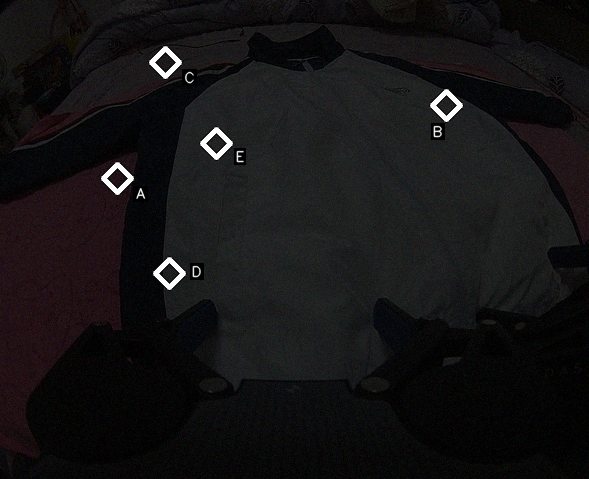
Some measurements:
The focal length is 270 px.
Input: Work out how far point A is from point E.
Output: 13.0 cm.
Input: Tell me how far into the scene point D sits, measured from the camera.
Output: 16.6 cm.
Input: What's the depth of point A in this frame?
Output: 26.7 cm.
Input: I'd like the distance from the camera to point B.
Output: 29.1 cm.
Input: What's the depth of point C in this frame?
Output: 56.4 cm.
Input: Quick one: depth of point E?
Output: 25.8 cm.
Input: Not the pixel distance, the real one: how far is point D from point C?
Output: 68.8 cm.
